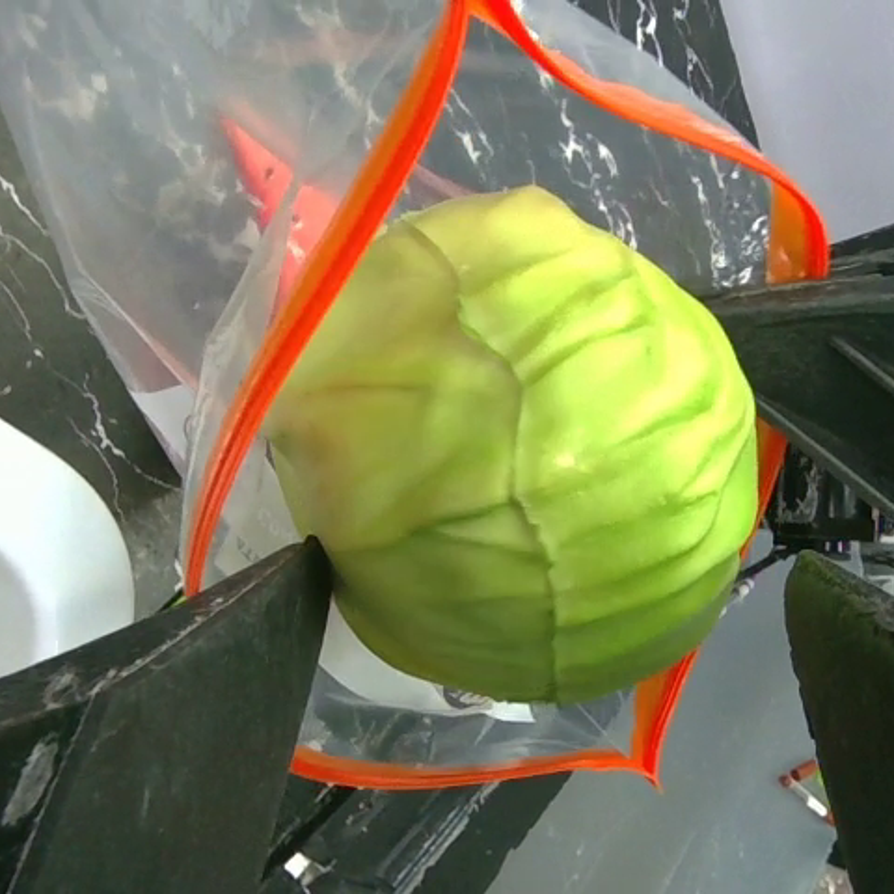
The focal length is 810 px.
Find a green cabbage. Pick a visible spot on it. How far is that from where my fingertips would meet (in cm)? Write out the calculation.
Where the fingertips would meet: at (552, 556), depth ≈ 14.9 cm
Green cabbage: at (524, 438), depth ≈ 12.2 cm
Forward = object depth - fingertip depth = 12.2 - 14.9 = -2.7 cm
Right of the fingertips ≈ -0.4 cm
Down from the fingertips ≈ -2.1 cm
Straight-line distance = √(forward² + right² + down²) = √((-2.7)² + (-0.4)² + (-2.1)²) = 3.4 cm
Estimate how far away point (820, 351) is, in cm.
17.2
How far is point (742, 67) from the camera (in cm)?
69.1
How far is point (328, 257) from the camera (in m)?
0.129
